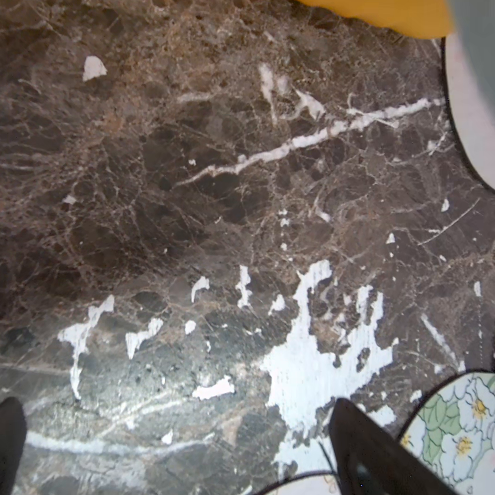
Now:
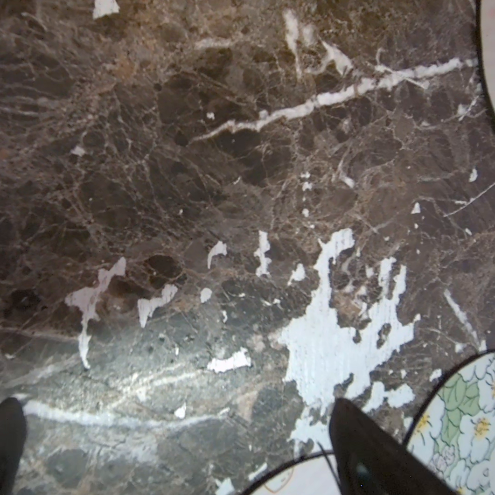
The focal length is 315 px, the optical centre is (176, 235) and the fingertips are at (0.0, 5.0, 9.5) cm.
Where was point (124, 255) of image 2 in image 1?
[113, 293]
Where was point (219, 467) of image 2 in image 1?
[205, 490]
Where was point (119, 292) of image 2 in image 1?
[108, 327]
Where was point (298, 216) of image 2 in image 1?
[276, 250]
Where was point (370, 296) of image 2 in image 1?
[349, 322]
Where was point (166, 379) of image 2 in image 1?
[153, 407]
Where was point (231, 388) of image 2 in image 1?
[215, 414]
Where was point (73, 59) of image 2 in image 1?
[65, 118]
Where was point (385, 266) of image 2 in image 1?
[362, 294]
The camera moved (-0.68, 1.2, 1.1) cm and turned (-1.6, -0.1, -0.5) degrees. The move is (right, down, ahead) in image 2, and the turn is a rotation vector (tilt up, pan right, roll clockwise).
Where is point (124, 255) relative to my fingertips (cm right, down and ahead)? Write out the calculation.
In image 1: (113, 293)
Lens distortion: small, but non-square pixels can throw off triangulation
Estimated depth ≈ 12.9 cm
Right of the camera = (x - centre x) · depth / focal length = (124 - 176) · 12.9 / 315 = -2.1 cm
Down from the camera = (y - centre y) · depth / focal length = (255 - 235) · 12.9 / 315 = 0.8 cm
From the fingertips = (right, down, depth) - fingertips = (-2.1, 0.8, 12.9) - (0.0, 5.0, 9.5) = (-2.1, -4.2, 3.4) cm
Between the fingers? no
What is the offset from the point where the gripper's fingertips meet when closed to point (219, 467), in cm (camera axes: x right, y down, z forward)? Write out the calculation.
In image 1: (205, 490)
Lens distortion: small
Without the rotation = (205, 490) rotated by (1.6, 0.1, 0.5) degrees = (203, 476)
Shift in x = 203 - 219 = -16 px
Pixels from centre = 203 - 176 = 27 px
Depth = (focal length · move right - pixels from centre · move ahead) / shift = (315 · (-0.68) - 27 · 1.1) / (-16) = (-214.2 - 29.7) / (-16) = -243.9 / (-16) = 15.2 cm
Right of the camera ≈ 2.1 cm
Down from the camera ≈ 10.5 cm
From the fingertips = (right, down, depth) - fingertips = (2.1, 10.5, 15.2) - (0.0, 5.0, 9.5) = (2.1, 5.5, 5.7) cm
Between the fingers? no
